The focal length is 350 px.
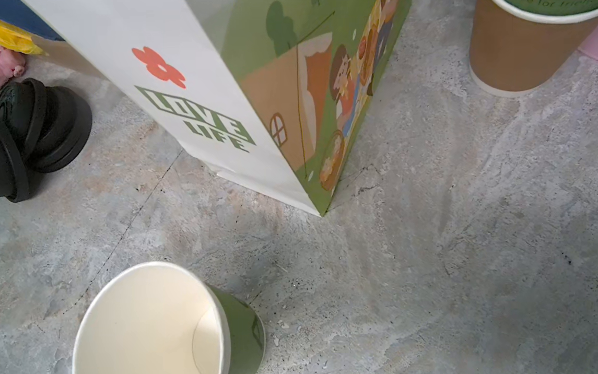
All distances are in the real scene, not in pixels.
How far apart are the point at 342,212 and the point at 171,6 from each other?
0.684ft

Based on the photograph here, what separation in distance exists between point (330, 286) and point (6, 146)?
318 millimetres

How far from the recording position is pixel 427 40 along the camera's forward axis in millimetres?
323

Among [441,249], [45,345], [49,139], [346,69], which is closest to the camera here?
[346,69]

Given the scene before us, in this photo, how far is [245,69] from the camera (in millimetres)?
135

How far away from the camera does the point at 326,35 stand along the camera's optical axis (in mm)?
195

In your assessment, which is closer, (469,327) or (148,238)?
(469,327)

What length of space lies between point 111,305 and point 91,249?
0.539 ft

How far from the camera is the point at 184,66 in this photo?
146 mm

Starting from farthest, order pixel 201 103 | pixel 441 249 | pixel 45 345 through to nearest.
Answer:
pixel 45 345 > pixel 441 249 > pixel 201 103

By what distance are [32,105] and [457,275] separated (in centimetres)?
41.0

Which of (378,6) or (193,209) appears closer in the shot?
(378,6)

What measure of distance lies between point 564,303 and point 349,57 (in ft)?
0.689

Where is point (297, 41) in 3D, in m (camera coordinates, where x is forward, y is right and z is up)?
(0.164, -0.001, 0.061)

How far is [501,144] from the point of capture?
0.279m

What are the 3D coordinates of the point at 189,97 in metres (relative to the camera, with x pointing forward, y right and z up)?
(0.180, -0.055, 0.042)

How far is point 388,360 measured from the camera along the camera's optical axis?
246 mm

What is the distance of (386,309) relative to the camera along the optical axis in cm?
25.7

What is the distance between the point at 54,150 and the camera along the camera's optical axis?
36.0cm

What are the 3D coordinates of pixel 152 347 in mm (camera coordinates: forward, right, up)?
(236, -101, -104)

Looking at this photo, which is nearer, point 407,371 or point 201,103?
point 201,103

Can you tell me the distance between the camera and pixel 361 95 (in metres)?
0.284

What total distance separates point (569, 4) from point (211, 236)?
281 millimetres
